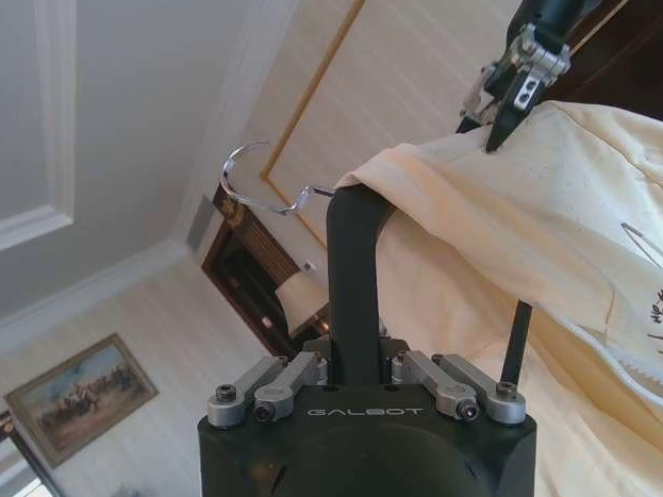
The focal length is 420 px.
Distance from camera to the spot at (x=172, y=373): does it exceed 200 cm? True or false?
true

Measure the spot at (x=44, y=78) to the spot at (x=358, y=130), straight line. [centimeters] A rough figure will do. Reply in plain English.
The Euclidean distance from the spot at (x=44, y=78) to the spot at (x=358, y=130) measures 150 cm.

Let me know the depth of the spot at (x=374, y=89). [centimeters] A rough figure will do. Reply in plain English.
The distance between the lens and the spot at (x=374, y=89) is 211 cm.

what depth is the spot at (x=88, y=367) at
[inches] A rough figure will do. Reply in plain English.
The spot at (x=88, y=367) has a depth from the camera of 126 in.

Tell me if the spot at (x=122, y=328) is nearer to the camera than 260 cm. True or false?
false

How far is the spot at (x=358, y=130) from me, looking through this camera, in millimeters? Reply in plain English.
The z-distance from the camera to the spot at (x=358, y=130) is 2269 mm.

